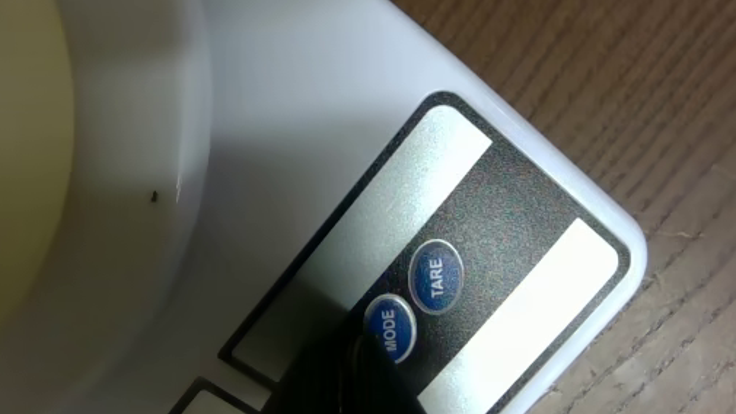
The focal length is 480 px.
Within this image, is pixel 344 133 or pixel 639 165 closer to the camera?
pixel 344 133

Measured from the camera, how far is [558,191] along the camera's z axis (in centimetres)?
9.5

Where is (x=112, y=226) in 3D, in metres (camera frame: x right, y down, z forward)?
(-0.042, 0.003, 0.075)

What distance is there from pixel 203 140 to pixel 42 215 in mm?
28

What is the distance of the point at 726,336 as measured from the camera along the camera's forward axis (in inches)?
4.71

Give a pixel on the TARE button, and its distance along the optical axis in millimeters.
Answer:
(435, 274), 95 millimeters

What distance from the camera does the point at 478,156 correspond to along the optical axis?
91mm

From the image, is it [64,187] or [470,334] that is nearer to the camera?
[64,187]

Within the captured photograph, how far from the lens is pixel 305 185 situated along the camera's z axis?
0.09 meters

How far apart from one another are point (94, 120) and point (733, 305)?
0.14m

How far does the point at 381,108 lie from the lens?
87 mm

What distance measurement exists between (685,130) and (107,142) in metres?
0.12

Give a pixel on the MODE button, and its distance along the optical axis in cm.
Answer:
(386, 328), 9.6 cm

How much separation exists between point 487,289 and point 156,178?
0.216 feet

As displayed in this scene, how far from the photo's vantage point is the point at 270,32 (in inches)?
3.27

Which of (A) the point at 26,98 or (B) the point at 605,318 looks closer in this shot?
(A) the point at 26,98

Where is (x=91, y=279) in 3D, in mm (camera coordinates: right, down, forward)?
(-46, 12, 76)

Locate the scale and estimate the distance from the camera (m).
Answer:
(309, 112), 0.086 m

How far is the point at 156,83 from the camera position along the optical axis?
73mm

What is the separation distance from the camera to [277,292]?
0.09 meters
